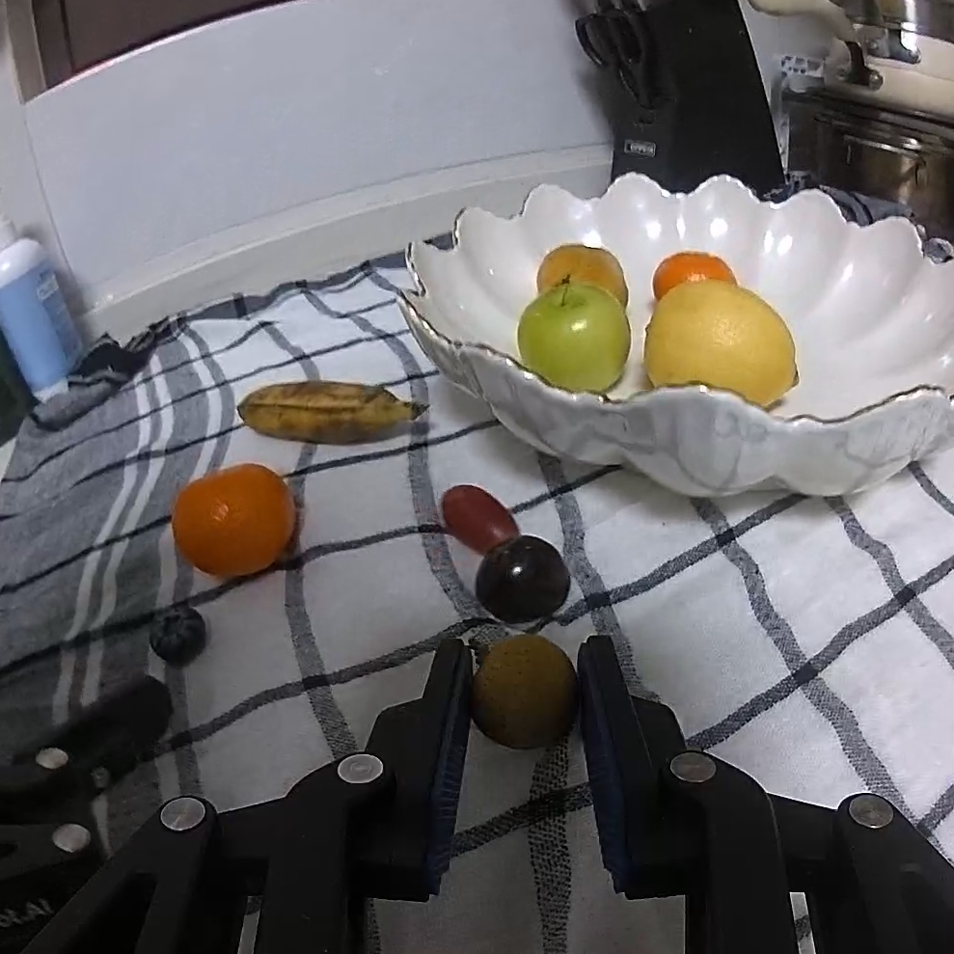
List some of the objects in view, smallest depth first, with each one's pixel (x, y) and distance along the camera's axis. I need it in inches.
- blueberry: [178, 635], 6.9 in
- yellow lemon: [710, 333], 8.2 in
- green apple: [576, 337], 9.3 in

